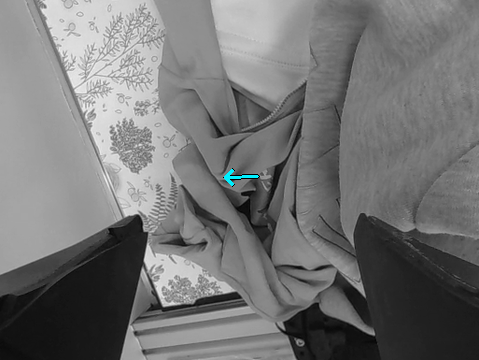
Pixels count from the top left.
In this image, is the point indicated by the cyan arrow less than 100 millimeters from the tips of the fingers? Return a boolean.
false
